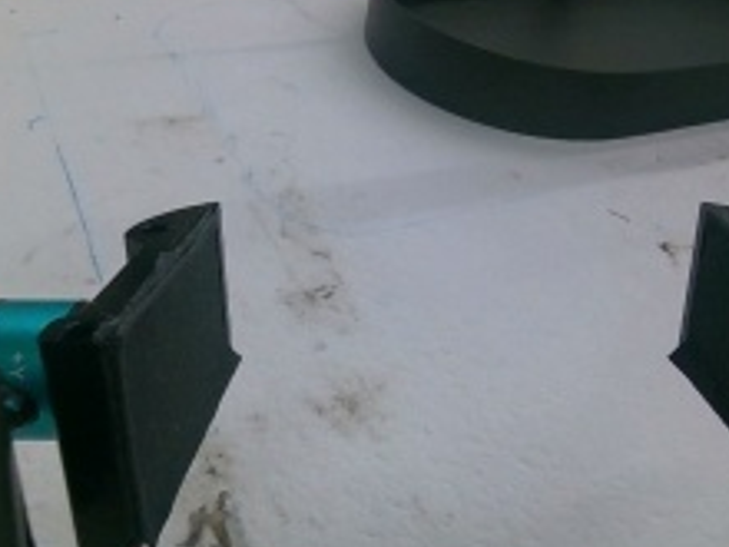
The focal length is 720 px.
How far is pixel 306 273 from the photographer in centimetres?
21.2

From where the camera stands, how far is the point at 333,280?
210mm

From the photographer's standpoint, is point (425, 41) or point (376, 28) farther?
point (376, 28)

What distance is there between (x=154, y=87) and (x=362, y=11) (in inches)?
4.82

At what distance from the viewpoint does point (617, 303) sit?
0.706ft

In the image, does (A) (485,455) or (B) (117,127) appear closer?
(A) (485,455)

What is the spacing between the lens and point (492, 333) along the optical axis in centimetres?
20.1

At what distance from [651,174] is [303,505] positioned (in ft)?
0.616

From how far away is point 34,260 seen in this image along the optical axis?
0.205 meters

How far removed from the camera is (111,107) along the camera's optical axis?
0.264m

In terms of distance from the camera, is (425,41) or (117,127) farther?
(425,41)

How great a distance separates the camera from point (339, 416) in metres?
0.176

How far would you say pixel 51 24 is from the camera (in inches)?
12.11

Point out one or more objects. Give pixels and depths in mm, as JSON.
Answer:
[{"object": "tray", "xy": [621, 97], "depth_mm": 270}]

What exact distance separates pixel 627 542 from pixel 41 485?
12.6 cm

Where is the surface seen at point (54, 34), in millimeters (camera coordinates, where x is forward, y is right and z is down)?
(301, -129, -100)

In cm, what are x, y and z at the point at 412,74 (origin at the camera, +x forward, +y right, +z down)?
(29.0, 2.0, -8.1)

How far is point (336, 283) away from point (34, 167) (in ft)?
0.354
